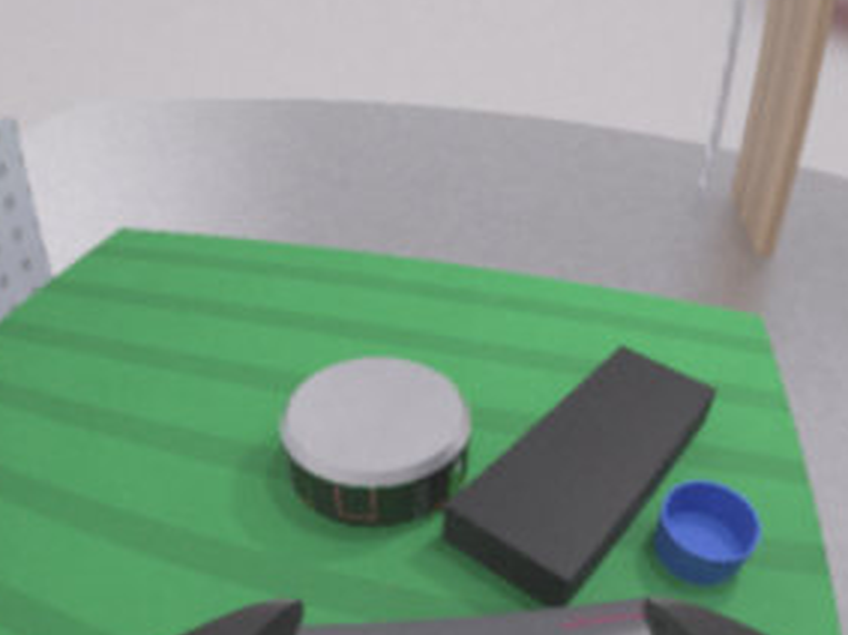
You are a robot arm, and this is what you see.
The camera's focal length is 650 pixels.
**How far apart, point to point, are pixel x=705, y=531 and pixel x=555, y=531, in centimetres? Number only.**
8.0

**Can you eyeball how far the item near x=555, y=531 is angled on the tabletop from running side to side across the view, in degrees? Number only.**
49

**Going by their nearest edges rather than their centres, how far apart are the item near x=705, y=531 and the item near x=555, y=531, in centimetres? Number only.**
0.9

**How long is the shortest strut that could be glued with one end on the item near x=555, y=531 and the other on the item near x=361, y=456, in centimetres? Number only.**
0.9

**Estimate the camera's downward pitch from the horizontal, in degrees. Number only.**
32

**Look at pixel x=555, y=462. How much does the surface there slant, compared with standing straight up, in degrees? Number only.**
90

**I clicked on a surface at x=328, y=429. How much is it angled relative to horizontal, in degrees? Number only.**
0

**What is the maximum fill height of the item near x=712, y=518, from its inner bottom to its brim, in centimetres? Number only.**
1.8

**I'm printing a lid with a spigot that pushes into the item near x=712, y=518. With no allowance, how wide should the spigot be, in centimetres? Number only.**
4.3

